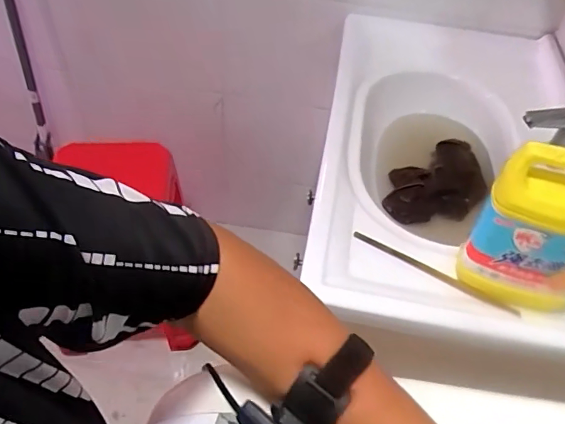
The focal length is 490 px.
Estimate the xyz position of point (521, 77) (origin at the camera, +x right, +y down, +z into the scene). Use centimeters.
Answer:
(56.0, -31.5, 114.7)

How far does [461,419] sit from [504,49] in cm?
105.2

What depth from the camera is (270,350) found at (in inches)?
12.94

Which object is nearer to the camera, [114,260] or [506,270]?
[114,260]

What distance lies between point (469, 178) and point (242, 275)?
72.4cm

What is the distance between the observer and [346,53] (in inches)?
46.51

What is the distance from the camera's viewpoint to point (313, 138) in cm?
157.9

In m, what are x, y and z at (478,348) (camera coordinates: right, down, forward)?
(0.250, 0.174, 0.625)

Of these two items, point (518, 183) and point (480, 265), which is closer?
point (518, 183)

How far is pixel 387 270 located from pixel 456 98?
1.759ft

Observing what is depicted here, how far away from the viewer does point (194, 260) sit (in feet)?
1.067

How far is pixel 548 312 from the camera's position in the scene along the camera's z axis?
64.4 centimetres

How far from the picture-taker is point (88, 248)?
263mm

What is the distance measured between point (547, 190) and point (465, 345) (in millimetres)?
220

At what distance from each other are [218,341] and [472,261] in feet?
1.338

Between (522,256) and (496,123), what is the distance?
1.661 ft

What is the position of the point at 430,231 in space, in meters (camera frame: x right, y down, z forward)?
(0.265, 0.034, 0.879)

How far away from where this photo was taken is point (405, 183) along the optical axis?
0.947 metres

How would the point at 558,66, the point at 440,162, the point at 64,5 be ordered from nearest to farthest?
the point at 440,162 → the point at 558,66 → the point at 64,5

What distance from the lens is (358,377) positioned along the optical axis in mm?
326

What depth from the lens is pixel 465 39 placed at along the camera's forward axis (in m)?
1.213

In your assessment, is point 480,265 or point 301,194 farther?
point 301,194

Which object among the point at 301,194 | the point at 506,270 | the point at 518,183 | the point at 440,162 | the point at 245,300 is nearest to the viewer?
the point at 245,300
